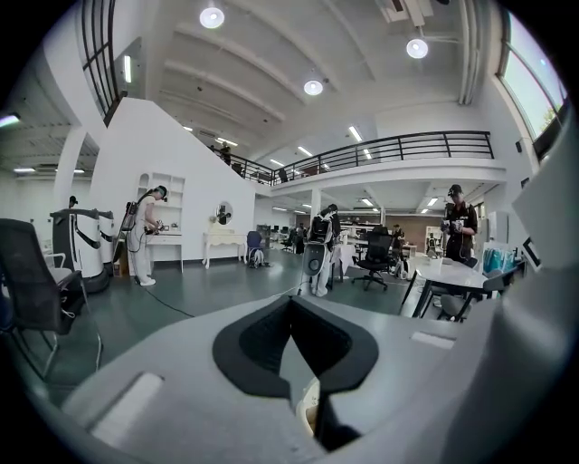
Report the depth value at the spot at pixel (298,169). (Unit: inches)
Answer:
218.8
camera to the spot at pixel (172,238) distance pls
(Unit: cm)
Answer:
185.7
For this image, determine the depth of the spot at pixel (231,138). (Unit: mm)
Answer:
6413
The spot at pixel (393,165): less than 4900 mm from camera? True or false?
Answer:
True
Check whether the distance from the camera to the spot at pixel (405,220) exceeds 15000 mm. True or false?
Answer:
False
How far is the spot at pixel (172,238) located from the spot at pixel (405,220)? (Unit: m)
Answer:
9.288
